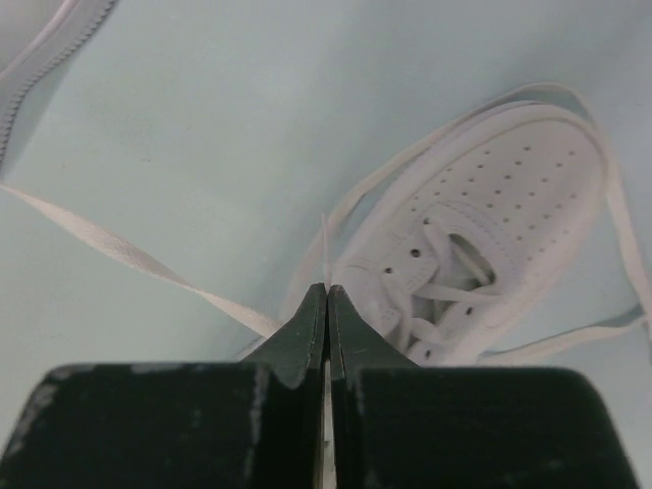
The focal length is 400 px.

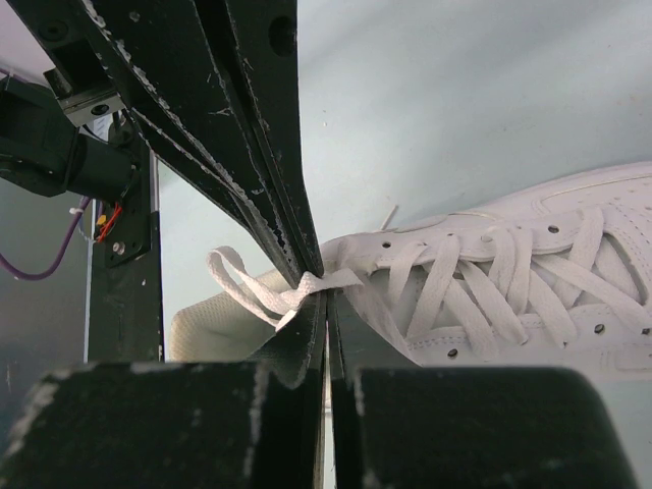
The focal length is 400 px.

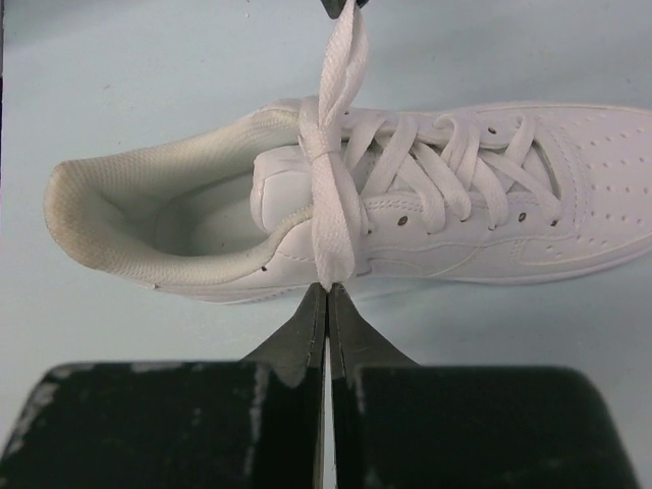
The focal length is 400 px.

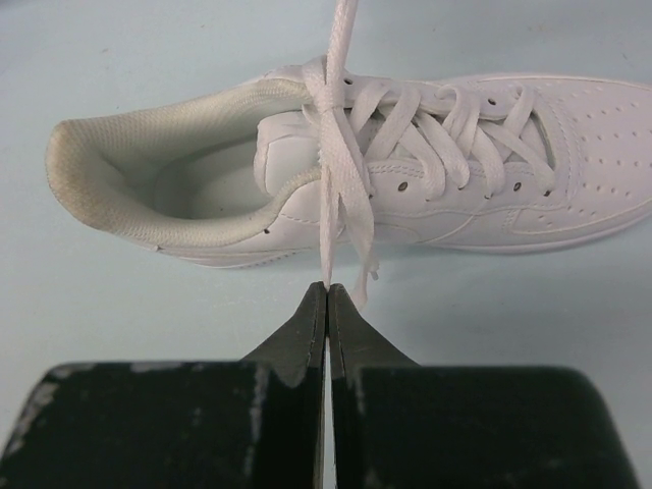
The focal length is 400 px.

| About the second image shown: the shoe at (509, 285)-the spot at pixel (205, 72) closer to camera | The spot at pixel (205, 72) |
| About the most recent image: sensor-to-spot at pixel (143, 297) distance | 26 centimetres |
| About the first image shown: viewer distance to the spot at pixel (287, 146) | 24 centimetres |
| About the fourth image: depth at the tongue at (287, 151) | 14 centimetres |
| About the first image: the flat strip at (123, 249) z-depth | 26 centimetres |
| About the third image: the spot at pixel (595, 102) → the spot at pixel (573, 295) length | 11 centimetres |
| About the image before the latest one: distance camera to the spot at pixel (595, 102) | 23 centimetres |
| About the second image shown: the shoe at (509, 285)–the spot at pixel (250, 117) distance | 11 centimetres |
